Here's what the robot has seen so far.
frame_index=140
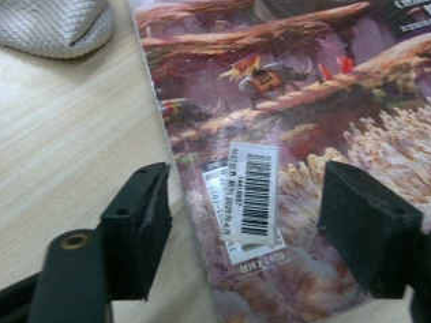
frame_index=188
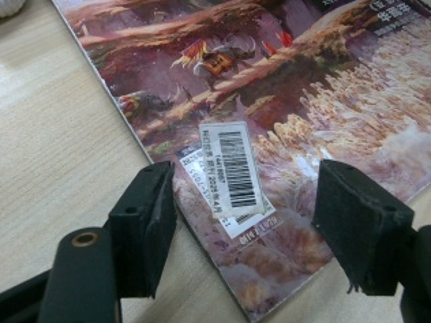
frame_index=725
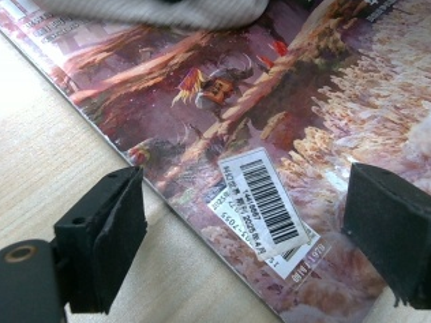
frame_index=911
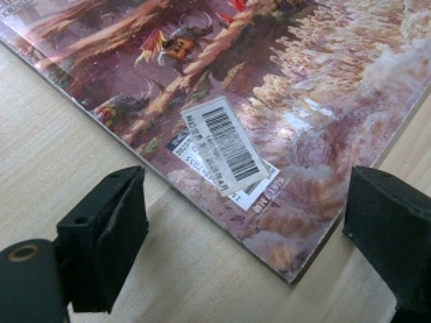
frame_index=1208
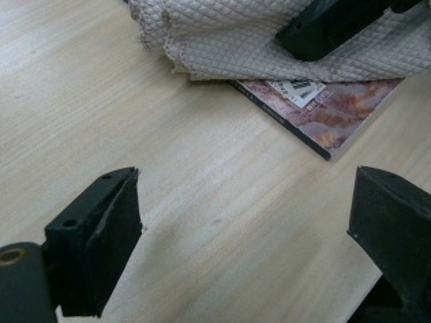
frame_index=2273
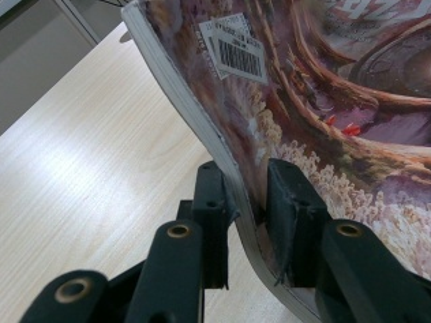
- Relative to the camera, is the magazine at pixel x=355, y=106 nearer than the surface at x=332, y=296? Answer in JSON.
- {"value": false}
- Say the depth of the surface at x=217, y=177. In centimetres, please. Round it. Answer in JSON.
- {"value_cm": 9}
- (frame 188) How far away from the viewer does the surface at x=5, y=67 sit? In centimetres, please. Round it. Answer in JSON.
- {"value_cm": 13}
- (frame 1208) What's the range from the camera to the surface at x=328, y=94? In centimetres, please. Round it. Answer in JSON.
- {"value_cm": 14}
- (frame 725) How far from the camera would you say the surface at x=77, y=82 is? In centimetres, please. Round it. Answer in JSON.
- {"value_cm": 14}
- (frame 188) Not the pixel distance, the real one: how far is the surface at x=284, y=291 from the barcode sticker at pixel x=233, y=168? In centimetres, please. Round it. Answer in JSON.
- {"value_cm": 5}
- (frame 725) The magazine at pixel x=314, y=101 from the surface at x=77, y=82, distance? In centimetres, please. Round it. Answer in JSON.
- {"value_cm": 11}
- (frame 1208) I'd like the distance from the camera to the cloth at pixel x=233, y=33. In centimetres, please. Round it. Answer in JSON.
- {"value_cm": 13}
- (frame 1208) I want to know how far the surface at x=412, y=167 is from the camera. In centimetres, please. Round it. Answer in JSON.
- {"value_cm": 13}
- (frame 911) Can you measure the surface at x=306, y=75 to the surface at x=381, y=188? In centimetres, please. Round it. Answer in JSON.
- {"value_cm": 7}
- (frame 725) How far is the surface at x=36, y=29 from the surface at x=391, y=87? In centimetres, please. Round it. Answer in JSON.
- {"value_cm": 18}
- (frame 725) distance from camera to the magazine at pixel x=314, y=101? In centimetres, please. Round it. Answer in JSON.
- {"value_cm": 13}
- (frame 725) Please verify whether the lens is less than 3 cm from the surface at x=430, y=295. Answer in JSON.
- {"value": false}
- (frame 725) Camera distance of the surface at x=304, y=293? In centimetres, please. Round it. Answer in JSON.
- {"value_cm": 9}
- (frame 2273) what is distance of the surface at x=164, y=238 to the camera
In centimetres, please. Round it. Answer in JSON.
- {"value_cm": 7}
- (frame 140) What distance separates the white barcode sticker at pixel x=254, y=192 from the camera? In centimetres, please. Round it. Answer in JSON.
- {"value_cm": 11}
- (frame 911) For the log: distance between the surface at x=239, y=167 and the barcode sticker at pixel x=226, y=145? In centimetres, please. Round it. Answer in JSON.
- {"value_cm": 1}
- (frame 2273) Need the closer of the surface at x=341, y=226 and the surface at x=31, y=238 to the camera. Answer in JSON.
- {"value": "surface at x=341, y=226"}
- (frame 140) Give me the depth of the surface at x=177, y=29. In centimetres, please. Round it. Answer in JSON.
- {"value_cm": 15}
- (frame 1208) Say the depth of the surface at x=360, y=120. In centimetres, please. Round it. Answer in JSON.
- {"value_cm": 14}
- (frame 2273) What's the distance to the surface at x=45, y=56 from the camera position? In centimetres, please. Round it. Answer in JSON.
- {"value_cm": 130}
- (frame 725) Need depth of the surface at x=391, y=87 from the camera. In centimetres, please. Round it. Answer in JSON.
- {"value_cm": 13}
